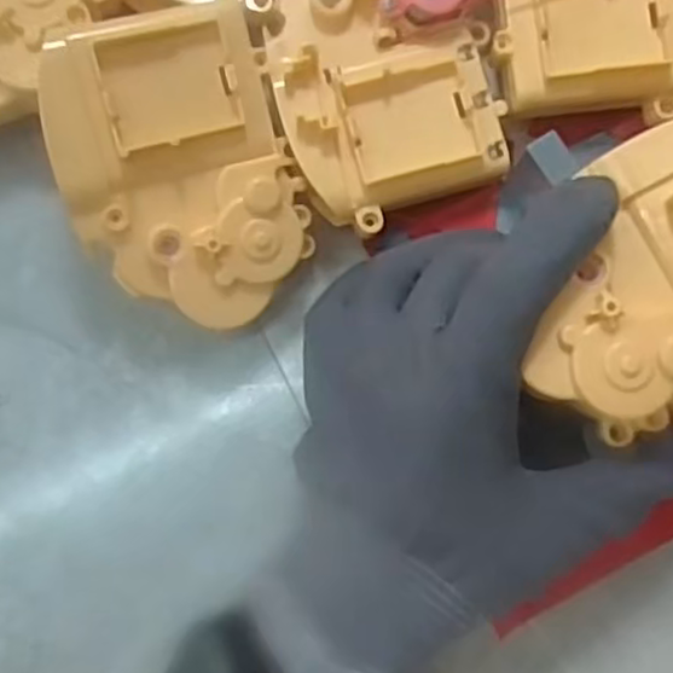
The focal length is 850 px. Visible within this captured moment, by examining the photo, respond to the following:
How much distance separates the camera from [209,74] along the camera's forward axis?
0.852 feet

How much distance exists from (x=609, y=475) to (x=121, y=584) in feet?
0.53

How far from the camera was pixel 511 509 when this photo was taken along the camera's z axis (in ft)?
0.77

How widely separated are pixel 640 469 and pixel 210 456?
138 millimetres

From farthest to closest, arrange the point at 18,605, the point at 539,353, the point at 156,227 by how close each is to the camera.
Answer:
the point at 18,605
the point at 156,227
the point at 539,353

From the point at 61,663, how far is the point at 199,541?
60 millimetres

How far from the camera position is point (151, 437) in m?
0.29

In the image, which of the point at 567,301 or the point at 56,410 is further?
the point at 56,410

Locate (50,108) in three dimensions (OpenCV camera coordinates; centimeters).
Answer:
(-8.3, -6.6, 24.5)

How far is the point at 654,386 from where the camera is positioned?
227mm

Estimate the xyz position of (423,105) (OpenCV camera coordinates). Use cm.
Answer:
(2.8, -7.4, 27.4)

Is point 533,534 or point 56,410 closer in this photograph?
point 533,534

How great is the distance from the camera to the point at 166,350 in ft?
0.97

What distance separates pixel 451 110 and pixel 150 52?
3.77 inches

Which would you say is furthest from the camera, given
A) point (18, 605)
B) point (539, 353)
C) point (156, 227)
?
point (18, 605)

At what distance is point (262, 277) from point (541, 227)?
3.47 inches

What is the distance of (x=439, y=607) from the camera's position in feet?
0.77

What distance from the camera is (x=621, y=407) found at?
0.23m

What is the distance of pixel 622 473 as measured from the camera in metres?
0.24

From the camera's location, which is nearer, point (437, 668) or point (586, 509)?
point (586, 509)

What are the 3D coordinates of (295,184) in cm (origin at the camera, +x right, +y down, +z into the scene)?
(-1.3, -4.9, 27.4)

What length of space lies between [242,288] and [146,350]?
4.9 centimetres

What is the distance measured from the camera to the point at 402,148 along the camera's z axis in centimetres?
27.1
